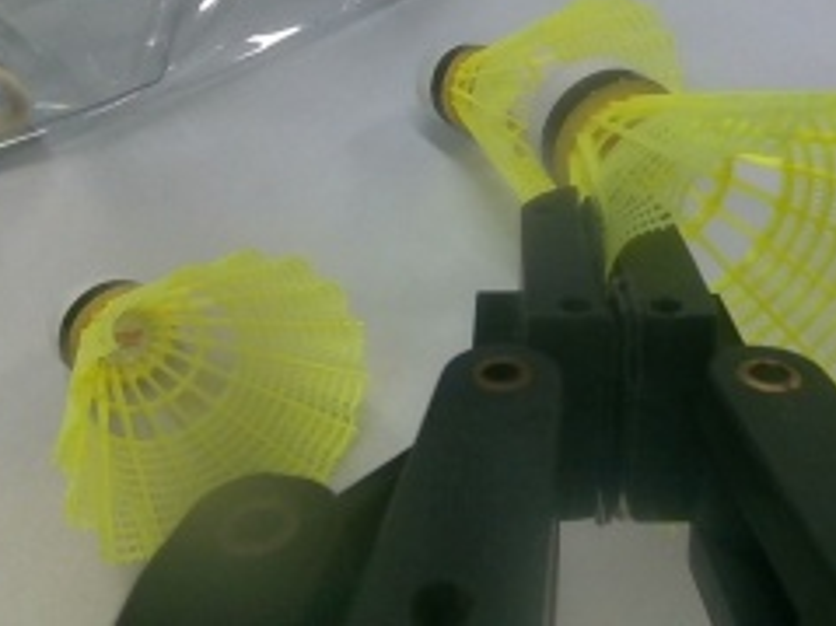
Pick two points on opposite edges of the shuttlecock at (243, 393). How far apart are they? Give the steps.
Physical span ≈ 6.1 cm
Edges: (60, 437), (363, 365)
Apparent span = √((363 − 60)² + (437 − 365)²) = 311 px
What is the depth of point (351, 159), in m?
0.246
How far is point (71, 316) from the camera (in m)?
0.178
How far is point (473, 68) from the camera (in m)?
0.221
